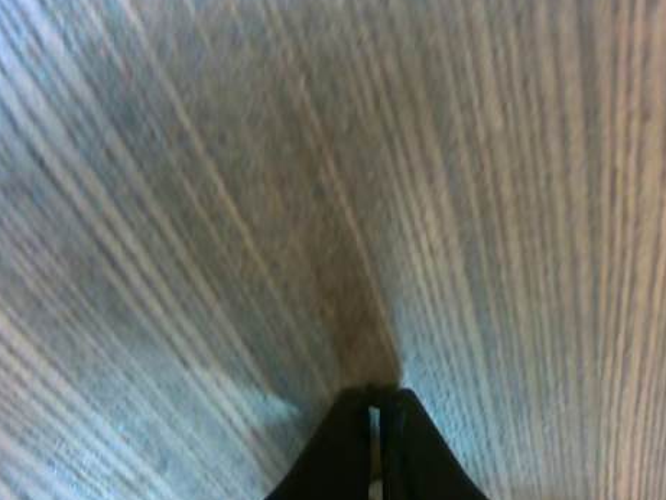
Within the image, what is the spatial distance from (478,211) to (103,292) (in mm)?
64

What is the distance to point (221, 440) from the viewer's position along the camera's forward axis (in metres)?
0.096

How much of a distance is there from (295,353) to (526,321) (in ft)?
0.162

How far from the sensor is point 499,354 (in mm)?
100

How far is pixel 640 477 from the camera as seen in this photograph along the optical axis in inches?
5.37

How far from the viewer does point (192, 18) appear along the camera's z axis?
0.063 m

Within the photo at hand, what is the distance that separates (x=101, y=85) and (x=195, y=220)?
2.2 centimetres

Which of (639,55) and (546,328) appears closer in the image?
(639,55)

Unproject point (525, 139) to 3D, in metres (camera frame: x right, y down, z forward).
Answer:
(0.034, -0.019, 0.079)

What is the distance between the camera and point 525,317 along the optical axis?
0.097m

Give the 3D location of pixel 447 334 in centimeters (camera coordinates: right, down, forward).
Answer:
(2.4, 1.7, 9.5)

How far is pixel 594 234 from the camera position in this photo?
9.1 cm

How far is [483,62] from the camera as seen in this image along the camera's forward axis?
72 mm

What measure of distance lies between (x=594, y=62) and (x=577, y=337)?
6.0 centimetres

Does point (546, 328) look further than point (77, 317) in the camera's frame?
Yes

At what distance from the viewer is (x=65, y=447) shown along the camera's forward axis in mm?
90

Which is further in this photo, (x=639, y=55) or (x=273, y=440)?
(x=273, y=440)

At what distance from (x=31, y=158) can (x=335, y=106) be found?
4.2 cm

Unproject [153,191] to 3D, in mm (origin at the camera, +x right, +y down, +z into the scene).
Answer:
(-26, -9, 72)

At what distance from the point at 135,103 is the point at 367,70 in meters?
0.033

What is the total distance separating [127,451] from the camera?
9.3 centimetres
